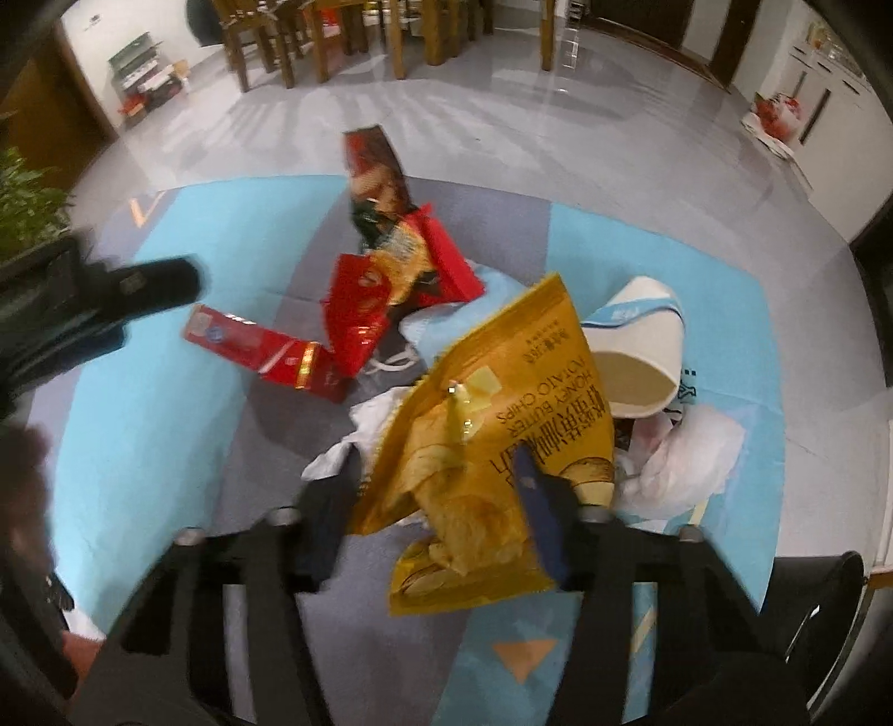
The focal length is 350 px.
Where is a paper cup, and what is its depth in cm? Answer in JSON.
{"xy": [637, 356], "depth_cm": 13.3}
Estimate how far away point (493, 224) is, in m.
0.240
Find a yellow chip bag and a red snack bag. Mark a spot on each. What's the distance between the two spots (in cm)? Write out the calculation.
Yellow chip bag: pixel (519, 379), depth: about 11.6 cm
Red snack bag: pixel (355, 311), depth: about 17.1 cm
Difference across the image: about 7.8 cm
Depth difference = 17.1 - 11.6 = 5.5 cm
Straight-line distance = sqrt(difference across the image^2 + depth difference^2) = sqrt(7.8^2 + 5.5^2) = 9.5 cm
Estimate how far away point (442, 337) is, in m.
0.161
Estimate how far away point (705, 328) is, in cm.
20.7
